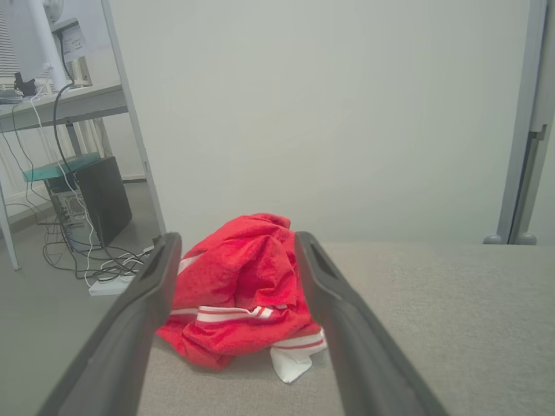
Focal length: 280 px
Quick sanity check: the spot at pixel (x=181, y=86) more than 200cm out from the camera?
no

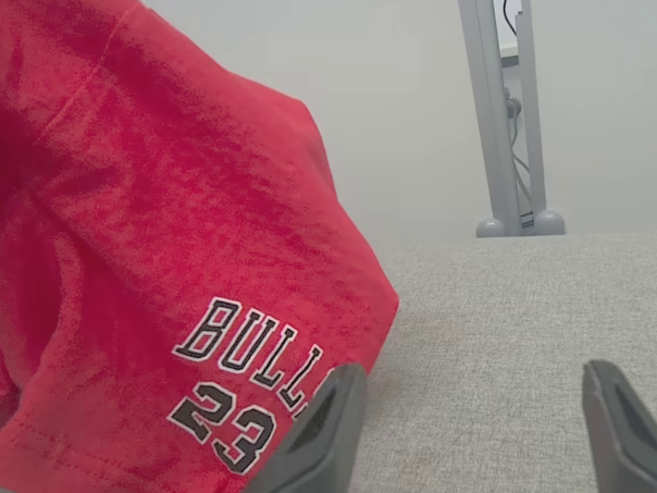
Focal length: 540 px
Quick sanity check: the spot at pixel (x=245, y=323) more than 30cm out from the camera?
no

